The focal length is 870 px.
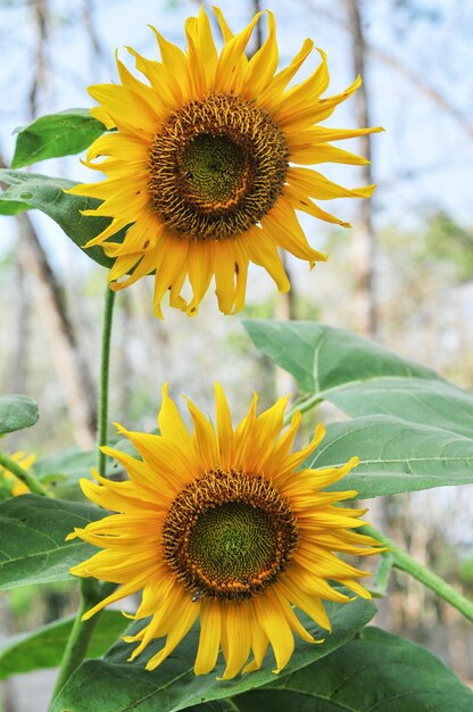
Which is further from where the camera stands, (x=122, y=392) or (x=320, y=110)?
(x=122, y=392)

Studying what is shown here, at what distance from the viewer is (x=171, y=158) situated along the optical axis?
24.1 inches

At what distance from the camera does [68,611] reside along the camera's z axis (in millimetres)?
10336

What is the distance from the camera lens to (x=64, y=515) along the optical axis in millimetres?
600

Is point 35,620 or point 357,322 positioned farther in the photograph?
point 35,620

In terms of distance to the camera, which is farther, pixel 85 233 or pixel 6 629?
pixel 6 629

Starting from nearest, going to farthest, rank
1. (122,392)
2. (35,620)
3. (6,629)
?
(6,629) → (122,392) → (35,620)

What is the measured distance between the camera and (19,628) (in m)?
10.5

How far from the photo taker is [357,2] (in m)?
4.39

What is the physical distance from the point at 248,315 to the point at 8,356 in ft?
16.2

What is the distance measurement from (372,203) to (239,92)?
13.5 feet

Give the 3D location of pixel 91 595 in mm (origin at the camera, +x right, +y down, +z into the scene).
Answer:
(-103, 170, 616)

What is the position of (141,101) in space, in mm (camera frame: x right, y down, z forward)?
(-63, -168, 574)

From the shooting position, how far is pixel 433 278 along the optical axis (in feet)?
29.1

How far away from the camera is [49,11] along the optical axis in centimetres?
443

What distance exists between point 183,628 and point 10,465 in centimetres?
18

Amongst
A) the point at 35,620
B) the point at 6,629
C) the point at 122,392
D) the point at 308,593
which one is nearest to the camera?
the point at 308,593

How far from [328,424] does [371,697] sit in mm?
196

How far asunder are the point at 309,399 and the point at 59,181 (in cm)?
31

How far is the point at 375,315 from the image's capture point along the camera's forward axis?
3842mm

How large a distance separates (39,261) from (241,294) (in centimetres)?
179

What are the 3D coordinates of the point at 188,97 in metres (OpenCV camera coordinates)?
(-0.03, -0.18, 0.60)

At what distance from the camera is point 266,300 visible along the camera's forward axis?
25.3ft
